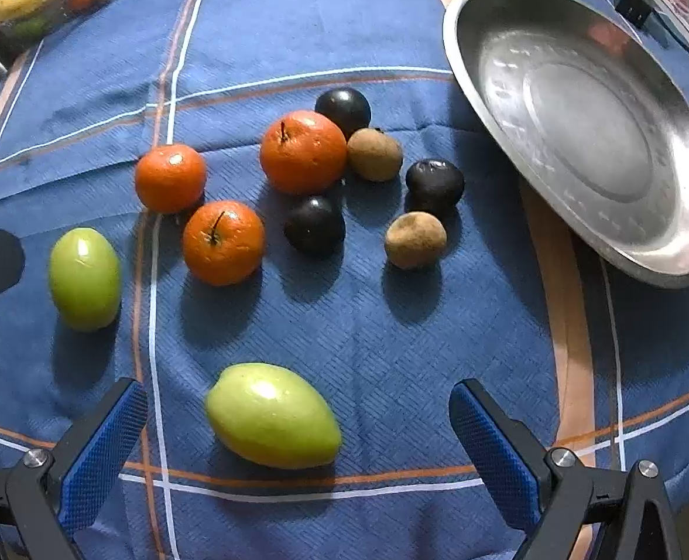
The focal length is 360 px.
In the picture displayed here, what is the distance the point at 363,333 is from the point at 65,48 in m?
0.371

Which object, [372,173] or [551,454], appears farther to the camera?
[372,173]

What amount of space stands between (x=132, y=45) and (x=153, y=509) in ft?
1.051

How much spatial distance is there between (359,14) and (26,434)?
35.1cm

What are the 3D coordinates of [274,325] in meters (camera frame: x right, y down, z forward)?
(-0.031, 0.020, 0.156)

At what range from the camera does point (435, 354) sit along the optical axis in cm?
15.2

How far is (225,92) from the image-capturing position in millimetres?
185

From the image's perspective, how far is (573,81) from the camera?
7.56 inches

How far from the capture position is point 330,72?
18.6 centimetres

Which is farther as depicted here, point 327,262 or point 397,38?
point 397,38

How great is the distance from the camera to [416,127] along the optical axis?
0.584 ft

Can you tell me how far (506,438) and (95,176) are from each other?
0.790 ft

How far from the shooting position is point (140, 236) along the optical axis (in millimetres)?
166

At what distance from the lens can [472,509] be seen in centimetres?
13.3

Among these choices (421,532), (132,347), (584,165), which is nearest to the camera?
(421,532)

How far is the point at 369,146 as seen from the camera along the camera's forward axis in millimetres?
153

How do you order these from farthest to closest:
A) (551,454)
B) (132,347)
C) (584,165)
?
(584,165) → (132,347) → (551,454)

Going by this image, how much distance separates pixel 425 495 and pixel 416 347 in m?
0.068

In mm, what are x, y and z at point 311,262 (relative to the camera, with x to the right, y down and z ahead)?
(-15, -8, 162)

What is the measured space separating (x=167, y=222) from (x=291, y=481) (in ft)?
0.458

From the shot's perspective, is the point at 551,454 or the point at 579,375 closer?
the point at 551,454

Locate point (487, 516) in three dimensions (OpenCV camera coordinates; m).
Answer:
(0.071, 0.109, 0.132)

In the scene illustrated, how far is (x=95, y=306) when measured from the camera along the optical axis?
134 millimetres
